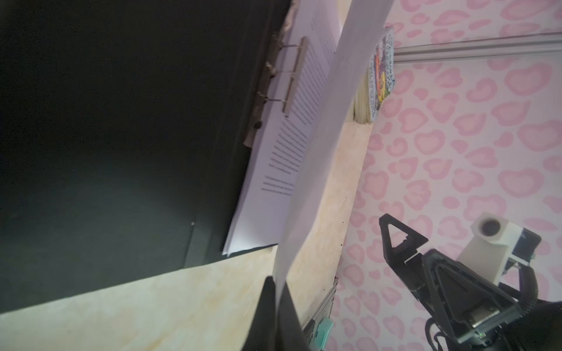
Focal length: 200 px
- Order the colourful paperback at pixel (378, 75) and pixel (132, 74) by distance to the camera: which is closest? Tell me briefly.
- Pixel (132, 74) is nearer.
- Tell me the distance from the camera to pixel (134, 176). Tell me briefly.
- 11.3 cm from the camera.
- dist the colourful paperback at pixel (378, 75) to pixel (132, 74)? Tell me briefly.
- Just about 46.5 cm.
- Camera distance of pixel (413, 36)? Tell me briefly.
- Close to 52.8 cm.
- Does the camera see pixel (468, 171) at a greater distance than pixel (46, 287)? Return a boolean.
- True
